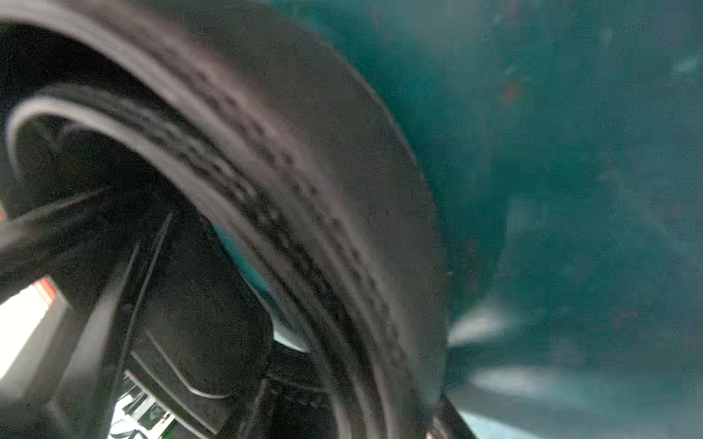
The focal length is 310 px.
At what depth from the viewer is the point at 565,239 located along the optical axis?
0.063 metres

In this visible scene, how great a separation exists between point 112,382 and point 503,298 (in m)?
0.102

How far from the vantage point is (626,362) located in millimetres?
68

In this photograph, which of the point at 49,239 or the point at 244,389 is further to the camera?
the point at 244,389

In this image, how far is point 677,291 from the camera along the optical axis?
0.058 m

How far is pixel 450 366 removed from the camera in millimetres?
93

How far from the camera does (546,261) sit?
67 mm

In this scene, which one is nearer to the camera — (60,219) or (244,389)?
(60,219)

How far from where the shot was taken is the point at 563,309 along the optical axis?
0.227 ft

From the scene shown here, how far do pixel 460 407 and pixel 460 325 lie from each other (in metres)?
0.032

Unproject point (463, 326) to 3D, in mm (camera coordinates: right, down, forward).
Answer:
(30, 27, 84)

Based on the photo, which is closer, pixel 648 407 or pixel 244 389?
pixel 648 407

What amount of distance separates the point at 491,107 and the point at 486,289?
0.130 ft

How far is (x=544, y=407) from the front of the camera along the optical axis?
83 mm

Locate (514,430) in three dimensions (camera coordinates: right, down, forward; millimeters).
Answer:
(47, 57, 91)

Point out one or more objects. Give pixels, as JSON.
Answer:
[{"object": "coil", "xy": [293, 202]}]

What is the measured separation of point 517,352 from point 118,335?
0.106m

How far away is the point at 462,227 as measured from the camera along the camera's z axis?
0.237 ft
